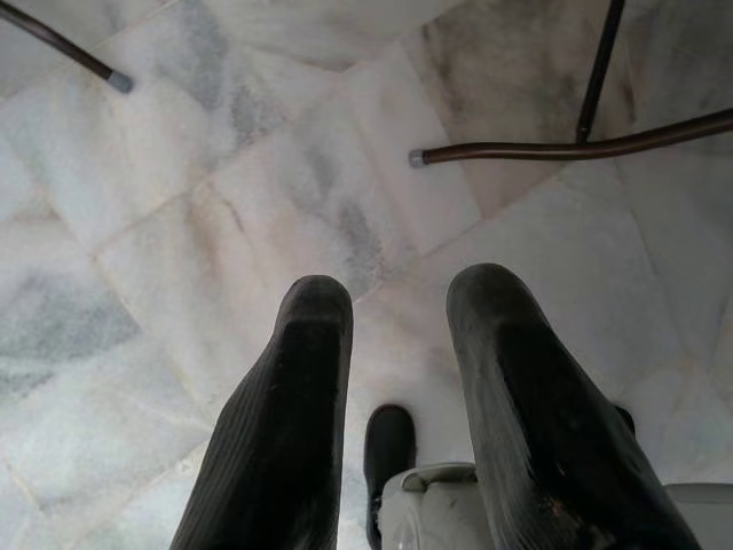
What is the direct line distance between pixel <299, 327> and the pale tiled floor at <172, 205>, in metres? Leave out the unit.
0.678
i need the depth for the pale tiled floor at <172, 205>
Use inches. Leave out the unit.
27.0
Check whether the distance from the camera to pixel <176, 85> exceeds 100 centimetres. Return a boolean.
False
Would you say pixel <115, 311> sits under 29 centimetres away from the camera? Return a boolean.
False
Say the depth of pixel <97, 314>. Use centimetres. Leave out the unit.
66.6
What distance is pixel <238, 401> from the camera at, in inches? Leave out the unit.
2.6
